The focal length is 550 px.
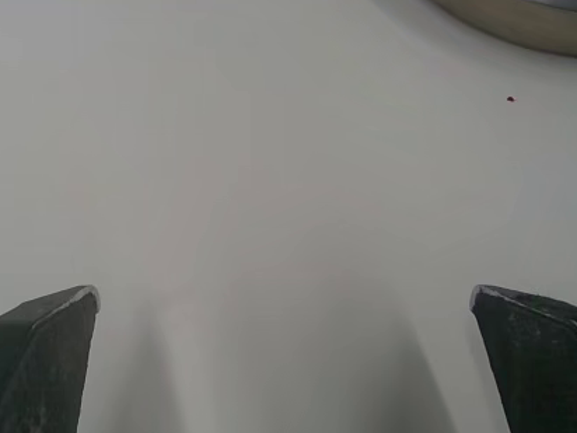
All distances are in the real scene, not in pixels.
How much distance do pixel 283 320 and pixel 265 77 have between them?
7.3cm

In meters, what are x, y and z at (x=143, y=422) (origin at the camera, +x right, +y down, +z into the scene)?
(-0.030, 0.043, 0.111)

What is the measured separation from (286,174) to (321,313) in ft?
0.125

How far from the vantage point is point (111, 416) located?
0.366 feet

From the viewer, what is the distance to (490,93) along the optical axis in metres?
0.159

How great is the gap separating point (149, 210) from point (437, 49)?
0.311 ft

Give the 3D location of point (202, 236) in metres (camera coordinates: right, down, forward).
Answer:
(-0.021, 0.005, 0.134)

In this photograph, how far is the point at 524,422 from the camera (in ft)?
0.278

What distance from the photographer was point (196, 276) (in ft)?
0.421

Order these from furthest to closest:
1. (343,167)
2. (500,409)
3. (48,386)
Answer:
(343,167), (500,409), (48,386)

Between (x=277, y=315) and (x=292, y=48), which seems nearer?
(x=277, y=315)

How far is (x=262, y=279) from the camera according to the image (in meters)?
0.128

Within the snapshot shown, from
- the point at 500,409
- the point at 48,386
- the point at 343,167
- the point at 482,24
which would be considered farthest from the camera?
the point at 482,24

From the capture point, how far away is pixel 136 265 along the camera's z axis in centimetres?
12.9

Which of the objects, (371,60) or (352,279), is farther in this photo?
(371,60)

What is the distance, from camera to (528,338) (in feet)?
0.276

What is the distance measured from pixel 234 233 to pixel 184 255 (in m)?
0.013

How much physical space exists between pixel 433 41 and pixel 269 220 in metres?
0.076

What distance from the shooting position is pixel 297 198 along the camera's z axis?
0.459 ft

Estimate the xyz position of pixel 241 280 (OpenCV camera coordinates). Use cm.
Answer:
(-1.1, 1.5, 12.8)

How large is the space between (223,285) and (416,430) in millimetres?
52

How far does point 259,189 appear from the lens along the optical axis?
0.141 metres
